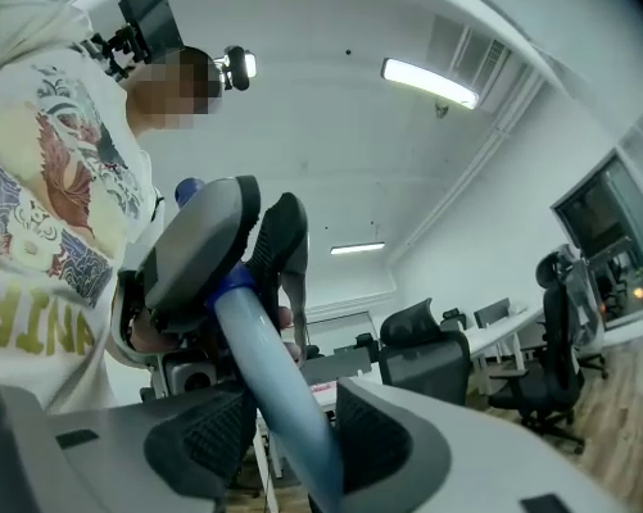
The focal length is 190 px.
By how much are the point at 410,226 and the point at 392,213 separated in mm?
825

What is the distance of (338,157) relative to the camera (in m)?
2.981

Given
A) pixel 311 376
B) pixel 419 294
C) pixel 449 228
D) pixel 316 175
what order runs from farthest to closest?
pixel 419 294 → pixel 449 228 → pixel 316 175 → pixel 311 376

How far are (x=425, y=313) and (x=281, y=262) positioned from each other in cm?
82.0

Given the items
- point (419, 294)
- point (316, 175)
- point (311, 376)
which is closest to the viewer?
point (311, 376)

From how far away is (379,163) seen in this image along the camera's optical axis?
3.218 metres

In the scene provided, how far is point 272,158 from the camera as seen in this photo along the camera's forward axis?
2.731 m

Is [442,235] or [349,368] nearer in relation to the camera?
[349,368]

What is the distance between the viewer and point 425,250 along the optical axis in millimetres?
4406

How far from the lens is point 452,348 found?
627mm

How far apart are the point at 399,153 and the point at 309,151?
4.964 feet

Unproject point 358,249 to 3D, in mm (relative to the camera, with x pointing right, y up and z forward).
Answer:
(795, 157, 4167)

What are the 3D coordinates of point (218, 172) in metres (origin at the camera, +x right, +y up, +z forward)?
(-1.512, 1.330, 2.635)

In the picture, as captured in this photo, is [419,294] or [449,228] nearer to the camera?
[449,228]

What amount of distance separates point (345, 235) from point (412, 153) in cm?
232.0

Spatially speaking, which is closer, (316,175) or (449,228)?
(316,175)

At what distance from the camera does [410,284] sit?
4.980 metres

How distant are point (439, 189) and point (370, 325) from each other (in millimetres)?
3853

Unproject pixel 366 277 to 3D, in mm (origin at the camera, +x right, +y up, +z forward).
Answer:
(1256, -571, 5355)

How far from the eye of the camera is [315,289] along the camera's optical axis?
497.8 cm

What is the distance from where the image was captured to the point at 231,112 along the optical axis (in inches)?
80.31

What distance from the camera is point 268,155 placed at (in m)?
2.678

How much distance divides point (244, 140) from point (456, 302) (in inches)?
185.94
